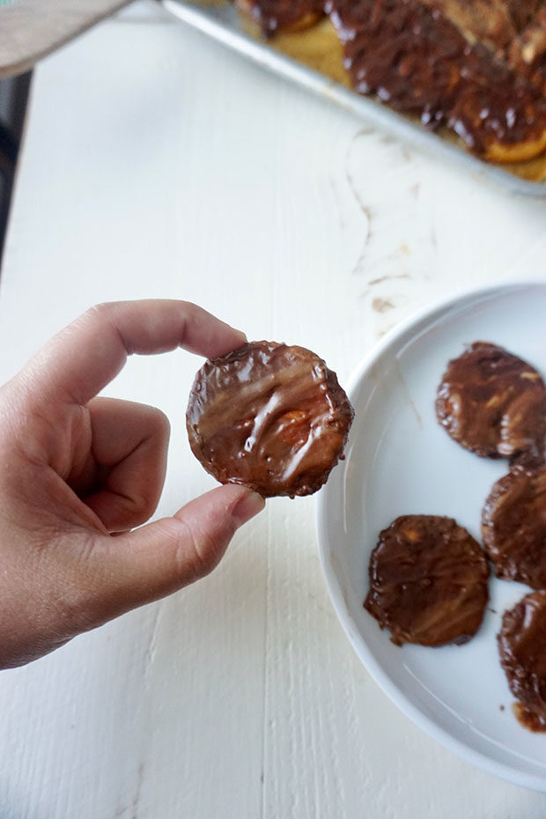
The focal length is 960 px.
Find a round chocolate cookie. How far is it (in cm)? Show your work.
Location: (269, 418)
Opposite edges: (189, 397), (344, 441)
Apparent size = √((344 - 189)² + (441 - 397)²) = 161 px
Physical size ≈ 5.1 cm
Depth = focal length · physical size / apparent size = 960 · 5.1 / 161 = 30.4 cm
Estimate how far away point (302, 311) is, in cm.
41.6
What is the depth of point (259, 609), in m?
0.372
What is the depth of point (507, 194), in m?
0.423
